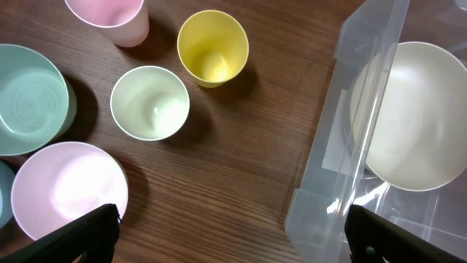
1. Please estimate how far the yellow cup located at column 213, row 40 lies ahead of the gripper tips along its pointing axis. No need to be exact. Reply in plain English.
26 centimeters more.
2. Across and up/down, how far is the pink cup located at column 117, row 17 from where the TCP is pointing? No need to be exact. Reply in plain English.
16 centimeters left and 7 centimeters up.
3. Give me the in-plane correction for aiming the gripper at the yellow cup located at column 213, row 40. No need to be exact. Reply in plain English.
3 centimeters left and 4 centimeters up, then it's aligned.
4. How far forward, along the gripper's axis, is the pink bowl located at column 70, row 180 from the tips of the jaws? No need to be exact. Reply in plain English.
The pink bowl located at column 70, row 180: 17 centimeters.
5. Which way, and how far, should the hand shift sideways to be centered on the pale green cup located at column 38, row 98? No need to be exact. Reply in plain English.
For the pale green cup located at column 38, row 98: 25 centimeters left.
6. Tool tip moves 10 centimeters along its heading. Still short of the pale green cup located at column 38, row 98 afterwards?
yes
